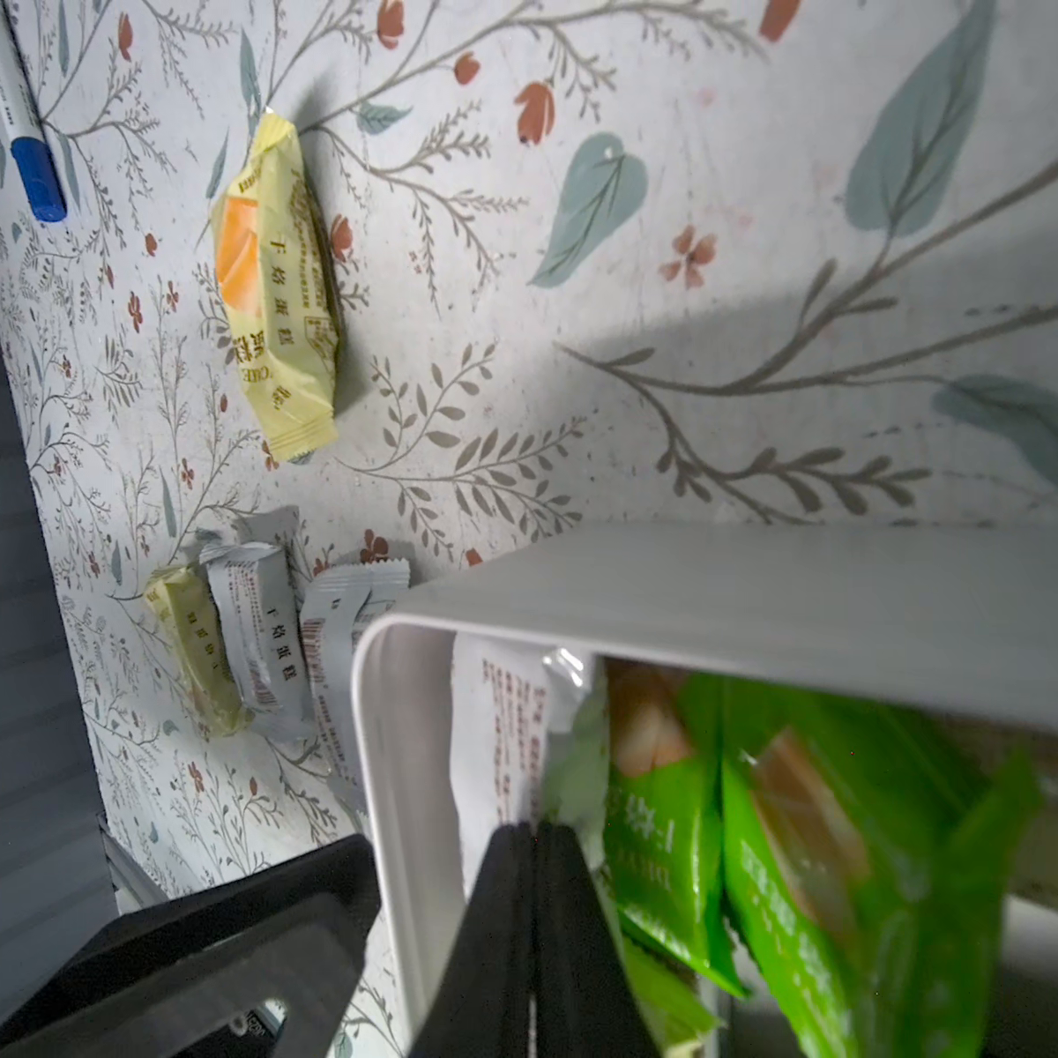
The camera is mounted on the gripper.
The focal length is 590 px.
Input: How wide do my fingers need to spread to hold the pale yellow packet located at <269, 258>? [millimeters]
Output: 35
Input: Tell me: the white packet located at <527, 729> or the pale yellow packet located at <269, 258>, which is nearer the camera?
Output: white packet
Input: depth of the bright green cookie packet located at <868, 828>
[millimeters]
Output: 68
